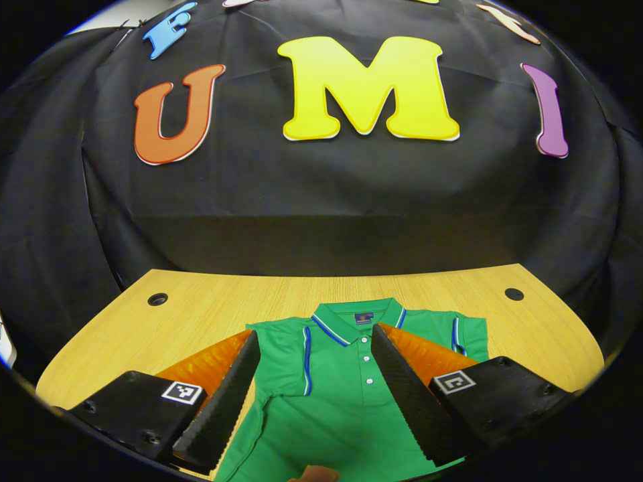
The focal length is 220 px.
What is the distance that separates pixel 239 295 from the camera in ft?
1.431

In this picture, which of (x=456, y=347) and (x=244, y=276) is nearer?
(x=456, y=347)

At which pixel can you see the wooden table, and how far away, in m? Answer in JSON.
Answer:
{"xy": [205, 308], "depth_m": 0.387}

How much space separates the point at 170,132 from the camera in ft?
1.171

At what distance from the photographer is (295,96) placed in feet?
1.059

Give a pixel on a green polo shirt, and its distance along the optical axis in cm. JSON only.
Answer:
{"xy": [333, 381], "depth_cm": 24.1}

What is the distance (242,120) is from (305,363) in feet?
1.665

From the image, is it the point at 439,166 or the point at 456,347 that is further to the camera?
the point at 439,166

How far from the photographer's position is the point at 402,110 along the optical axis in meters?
0.319

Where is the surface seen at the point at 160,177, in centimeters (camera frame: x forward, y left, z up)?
(39.0, 38.7, 18.0)

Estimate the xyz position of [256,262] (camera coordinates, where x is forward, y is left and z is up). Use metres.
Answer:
(0.482, 0.152, -0.056)

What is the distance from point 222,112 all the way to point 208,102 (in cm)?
6.6

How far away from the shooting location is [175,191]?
402 mm

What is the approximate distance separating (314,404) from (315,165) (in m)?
0.442

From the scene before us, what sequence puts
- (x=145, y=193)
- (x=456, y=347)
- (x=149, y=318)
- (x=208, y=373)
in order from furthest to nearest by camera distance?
(x=145, y=193)
(x=149, y=318)
(x=456, y=347)
(x=208, y=373)

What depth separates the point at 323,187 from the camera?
0.399 m

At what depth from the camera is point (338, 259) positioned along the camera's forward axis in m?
0.479

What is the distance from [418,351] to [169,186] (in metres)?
0.555

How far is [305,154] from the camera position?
0.375 m
